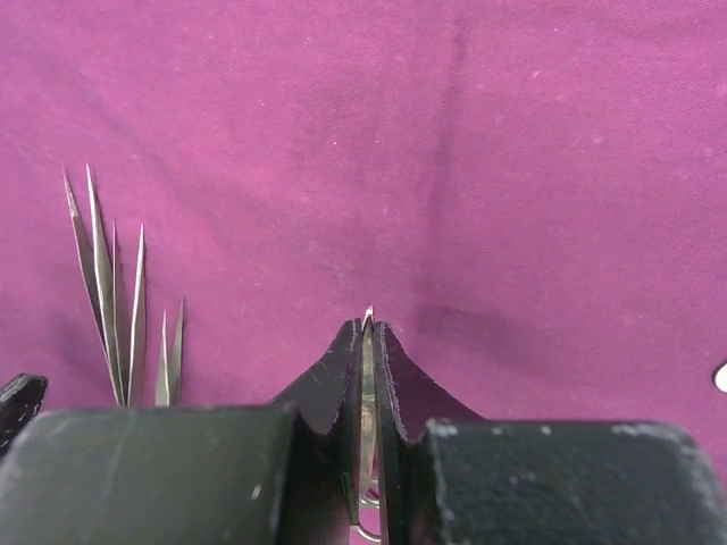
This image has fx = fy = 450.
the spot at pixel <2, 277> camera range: 25.4 centimeters.
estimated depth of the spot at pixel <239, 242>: 20.0 centimeters.
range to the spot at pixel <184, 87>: 18.2 centimeters.
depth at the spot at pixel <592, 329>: 16.8 centimeters.
